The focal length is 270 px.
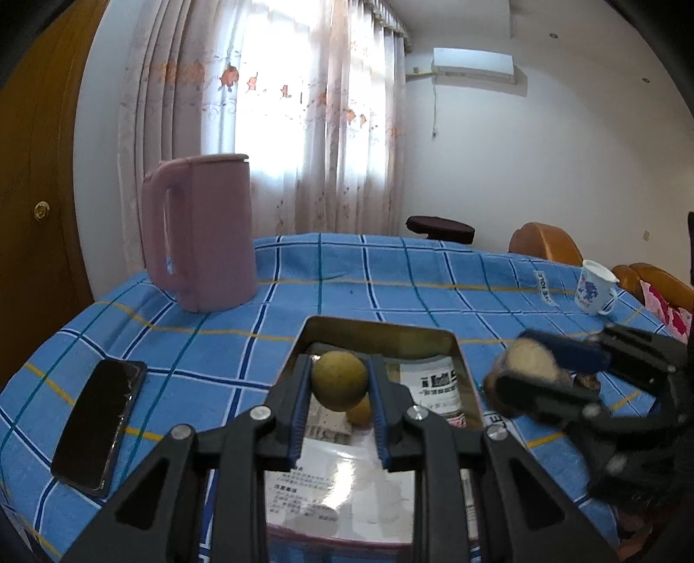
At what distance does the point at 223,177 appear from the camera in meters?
0.289

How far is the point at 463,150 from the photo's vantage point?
206.5 cm

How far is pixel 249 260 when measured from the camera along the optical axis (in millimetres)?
374

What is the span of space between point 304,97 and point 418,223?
51.96 inches

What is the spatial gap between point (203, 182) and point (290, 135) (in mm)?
1105

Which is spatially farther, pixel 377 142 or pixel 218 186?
pixel 377 142

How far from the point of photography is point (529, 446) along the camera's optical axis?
0.158m

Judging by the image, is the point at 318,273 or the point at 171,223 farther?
the point at 318,273

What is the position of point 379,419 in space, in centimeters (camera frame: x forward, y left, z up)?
(8.0, -1.3, -4.0)

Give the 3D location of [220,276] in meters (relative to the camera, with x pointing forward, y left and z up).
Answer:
(0.335, 0.161, 0.027)

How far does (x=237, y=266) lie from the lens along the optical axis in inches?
13.84

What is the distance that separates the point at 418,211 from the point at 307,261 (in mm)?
2367

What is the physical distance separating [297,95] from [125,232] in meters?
1.058

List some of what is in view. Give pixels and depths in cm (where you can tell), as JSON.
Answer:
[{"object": "blue checked tablecloth", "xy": [391, 277], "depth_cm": 44.5}, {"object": "white mug", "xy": [595, 291]}, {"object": "pink kettle", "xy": [202, 232], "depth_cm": 30.0}, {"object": "round yellow-green fruit", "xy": [339, 381], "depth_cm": 10.4}, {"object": "black phone", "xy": [100, 422]}, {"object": "open tin box", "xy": [382, 334], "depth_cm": 26.0}]

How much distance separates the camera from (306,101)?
3.741 feet

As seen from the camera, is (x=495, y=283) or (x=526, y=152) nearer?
(x=495, y=283)

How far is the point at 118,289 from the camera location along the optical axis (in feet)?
1.012

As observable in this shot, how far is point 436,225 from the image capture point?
6.611 ft
